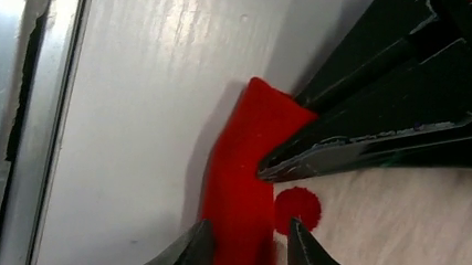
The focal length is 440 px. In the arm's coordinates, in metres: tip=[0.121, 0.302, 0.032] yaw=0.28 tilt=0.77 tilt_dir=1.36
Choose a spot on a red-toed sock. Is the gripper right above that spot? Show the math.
Red-toed sock: pixel (239, 203)
Where the gripper would land: (236, 220)
Offset right in the picture ≈ 0.002 m
Offset up in the picture ≈ 0.006 m
Picture right, in the arm's axes = (cos(yaw), sin(yaw)) = (cos(0.28), sin(0.28)) = (0.961, 0.276)
Picture up, in the arm's axes = (-sin(yaw), cos(yaw)) = (-0.276, 0.961)
Move = offset right × picture right + offset up × picture up = 0.002 × (0.961, 0.276) + 0.006 × (-0.276, 0.961) = (0.000, 0.006) m
New position = tip + move = (0.121, 0.302) + (0.000, 0.006) = (0.121, 0.308) m
Distance to move = √(0.000² + 0.006²) = 0.006 m
Lined up (within 0.02 m)? 0.006 < 0.02, so yes
